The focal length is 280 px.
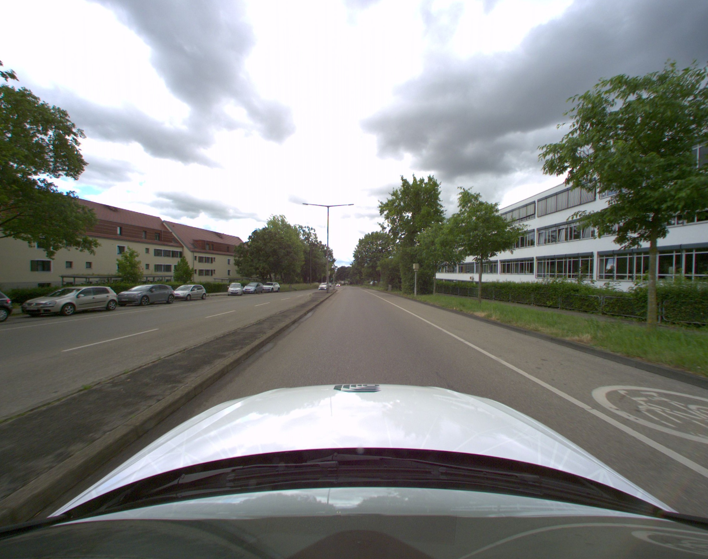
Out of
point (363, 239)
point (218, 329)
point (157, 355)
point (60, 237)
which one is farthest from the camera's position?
point (363, 239)

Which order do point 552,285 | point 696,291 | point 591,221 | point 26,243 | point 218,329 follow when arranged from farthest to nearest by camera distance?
point 26,243 → point 552,285 → point 696,291 → point 218,329 → point 591,221

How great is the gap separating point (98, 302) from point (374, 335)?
1717cm

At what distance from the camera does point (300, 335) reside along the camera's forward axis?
26.2 feet

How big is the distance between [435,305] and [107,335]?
14536 millimetres

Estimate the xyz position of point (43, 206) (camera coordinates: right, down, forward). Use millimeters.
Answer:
(-24532, -5738, 21931)

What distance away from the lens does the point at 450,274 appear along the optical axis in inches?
2687

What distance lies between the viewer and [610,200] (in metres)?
7.16

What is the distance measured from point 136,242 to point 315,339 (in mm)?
53736

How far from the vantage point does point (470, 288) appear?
1113 inches

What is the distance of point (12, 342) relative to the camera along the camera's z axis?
25.4 feet

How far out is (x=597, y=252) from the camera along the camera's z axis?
90.9 ft

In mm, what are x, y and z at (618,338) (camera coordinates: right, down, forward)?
(5607, 1227, 5959)

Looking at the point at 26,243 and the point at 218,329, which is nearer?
the point at 218,329

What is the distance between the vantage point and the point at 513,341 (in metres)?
6.94

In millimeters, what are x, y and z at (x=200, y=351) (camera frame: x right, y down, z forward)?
(-3197, 1484, 5793)

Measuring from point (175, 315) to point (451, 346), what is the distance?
44.0ft

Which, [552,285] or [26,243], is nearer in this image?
[552,285]

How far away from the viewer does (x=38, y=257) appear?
34.0 m

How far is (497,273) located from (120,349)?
49637 mm

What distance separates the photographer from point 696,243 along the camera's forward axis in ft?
64.3

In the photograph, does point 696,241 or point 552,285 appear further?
point 696,241

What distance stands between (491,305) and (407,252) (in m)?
15.4
